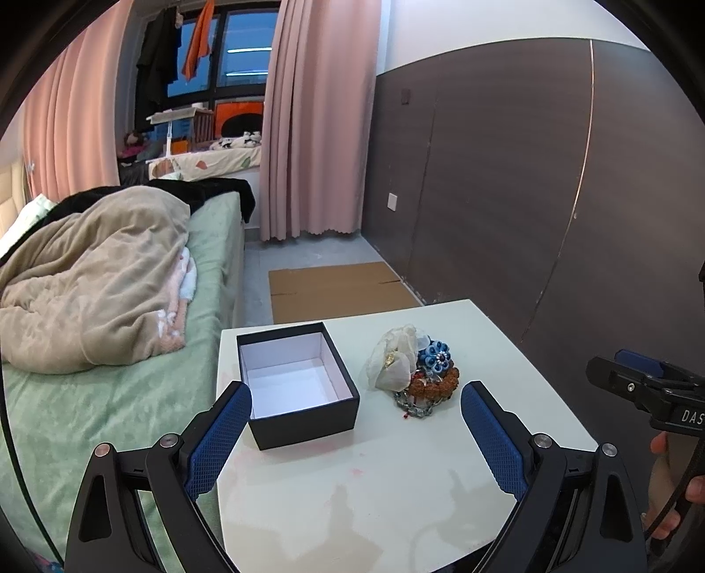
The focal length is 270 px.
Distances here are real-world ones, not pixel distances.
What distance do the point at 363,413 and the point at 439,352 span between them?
0.116m

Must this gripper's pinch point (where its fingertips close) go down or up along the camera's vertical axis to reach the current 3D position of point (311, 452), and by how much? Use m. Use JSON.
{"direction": "down", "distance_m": 0.110}

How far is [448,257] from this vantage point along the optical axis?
1.054m

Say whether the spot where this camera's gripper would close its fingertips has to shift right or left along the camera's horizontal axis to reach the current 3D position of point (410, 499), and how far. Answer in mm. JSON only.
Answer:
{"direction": "right", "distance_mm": 53}

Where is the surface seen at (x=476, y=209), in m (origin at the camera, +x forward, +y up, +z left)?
(0.853, 0.346, -0.435)

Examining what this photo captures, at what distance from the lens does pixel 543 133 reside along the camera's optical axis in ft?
1.666

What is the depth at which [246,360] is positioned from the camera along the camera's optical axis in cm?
30.4

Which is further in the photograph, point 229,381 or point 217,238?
point 217,238

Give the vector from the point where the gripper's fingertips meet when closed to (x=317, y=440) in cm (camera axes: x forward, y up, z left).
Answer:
(12.2, -10.2, 3.8)

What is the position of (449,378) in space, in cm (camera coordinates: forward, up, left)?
(30.5, -8.7, -11.5)

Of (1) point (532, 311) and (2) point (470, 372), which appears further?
(1) point (532, 311)

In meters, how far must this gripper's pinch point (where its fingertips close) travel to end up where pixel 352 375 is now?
0.208

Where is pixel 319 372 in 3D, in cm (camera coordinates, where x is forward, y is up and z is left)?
(32.7, -8.2, 4.4)

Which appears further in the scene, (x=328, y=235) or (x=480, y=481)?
(x=328, y=235)

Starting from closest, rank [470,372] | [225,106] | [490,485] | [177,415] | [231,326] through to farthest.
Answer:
[490,485] → [177,415] → [470,372] → [231,326] → [225,106]

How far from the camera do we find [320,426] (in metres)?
0.241

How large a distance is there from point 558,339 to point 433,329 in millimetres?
481

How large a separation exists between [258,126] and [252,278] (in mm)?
1006

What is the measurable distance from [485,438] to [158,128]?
2597 mm

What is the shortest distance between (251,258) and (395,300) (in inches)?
35.36

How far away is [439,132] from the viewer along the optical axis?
943mm

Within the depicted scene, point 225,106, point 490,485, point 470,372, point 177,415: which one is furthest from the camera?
point 225,106

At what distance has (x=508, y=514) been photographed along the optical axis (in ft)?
0.589

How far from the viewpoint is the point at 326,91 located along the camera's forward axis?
1203mm

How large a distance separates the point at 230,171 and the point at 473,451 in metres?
1.779

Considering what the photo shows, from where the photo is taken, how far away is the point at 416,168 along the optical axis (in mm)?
1156

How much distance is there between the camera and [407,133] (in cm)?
116.3
